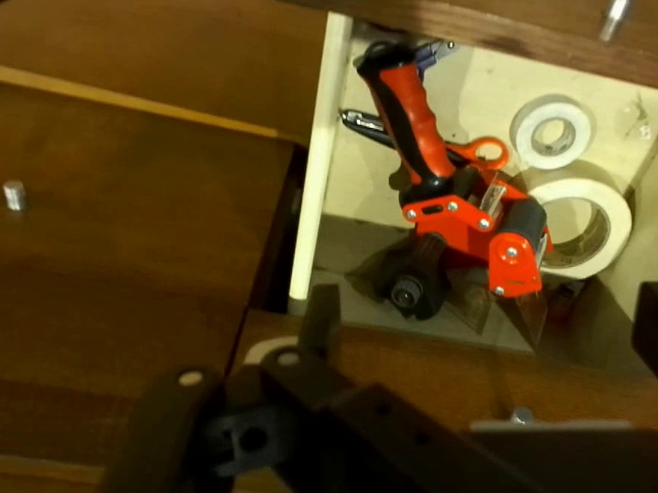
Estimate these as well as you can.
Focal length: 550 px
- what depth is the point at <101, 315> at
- About 352 mm
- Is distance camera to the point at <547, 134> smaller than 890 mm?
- Yep
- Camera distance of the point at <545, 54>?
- About 243 mm
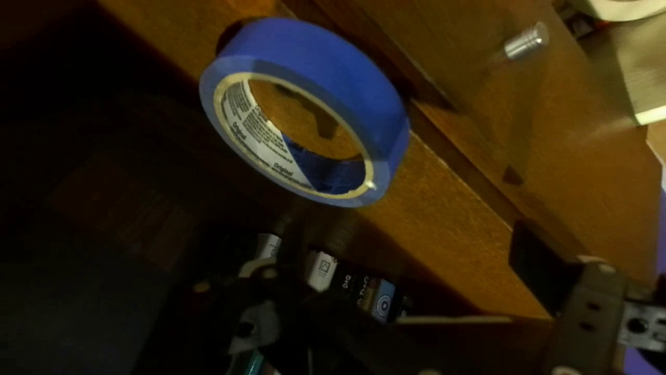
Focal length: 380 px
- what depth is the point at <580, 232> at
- About 195 mm
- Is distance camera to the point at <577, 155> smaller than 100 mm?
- Nope
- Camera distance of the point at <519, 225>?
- About 154 mm
